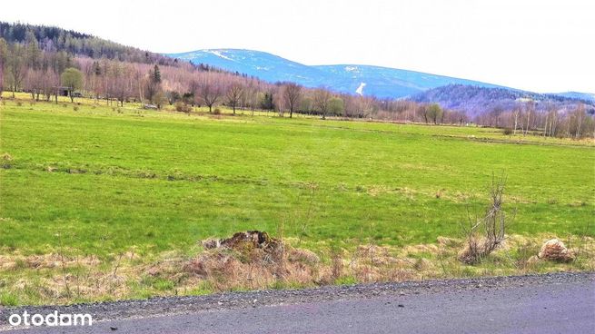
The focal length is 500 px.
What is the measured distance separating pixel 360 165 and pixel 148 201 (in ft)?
80.0

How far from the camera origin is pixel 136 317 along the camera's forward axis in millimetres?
7156

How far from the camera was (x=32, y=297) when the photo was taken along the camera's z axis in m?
8.76

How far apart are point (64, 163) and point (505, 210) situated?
25659mm

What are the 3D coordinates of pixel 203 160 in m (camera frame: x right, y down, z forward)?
(-7.28, -0.53, 38.81)

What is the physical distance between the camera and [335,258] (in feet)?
39.2

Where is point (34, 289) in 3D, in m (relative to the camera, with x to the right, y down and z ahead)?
(-5.00, 2.34, 9.47)

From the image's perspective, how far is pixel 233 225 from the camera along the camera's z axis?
1884 centimetres

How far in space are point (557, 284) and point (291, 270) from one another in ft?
17.6

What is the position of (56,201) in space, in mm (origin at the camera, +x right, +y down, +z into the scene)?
(-9829, 1428, 20359)

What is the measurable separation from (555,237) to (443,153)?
136 ft

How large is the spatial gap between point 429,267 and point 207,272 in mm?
6029

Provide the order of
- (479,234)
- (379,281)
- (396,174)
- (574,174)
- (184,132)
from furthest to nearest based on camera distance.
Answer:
(184,132), (574,174), (396,174), (479,234), (379,281)

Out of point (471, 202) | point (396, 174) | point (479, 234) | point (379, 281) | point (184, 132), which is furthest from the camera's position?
point (184, 132)

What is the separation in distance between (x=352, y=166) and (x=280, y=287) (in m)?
33.3

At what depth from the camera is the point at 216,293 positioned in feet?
28.0

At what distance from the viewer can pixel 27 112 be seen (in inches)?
2842

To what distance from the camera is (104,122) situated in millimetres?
66938

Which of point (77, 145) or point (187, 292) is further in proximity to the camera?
point (77, 145)

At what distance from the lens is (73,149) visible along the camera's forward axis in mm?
37875

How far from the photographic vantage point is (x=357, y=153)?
53438mm

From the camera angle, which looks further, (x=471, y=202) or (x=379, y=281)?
(x=471, y=202)

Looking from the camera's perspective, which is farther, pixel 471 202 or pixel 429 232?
pixel 471 202
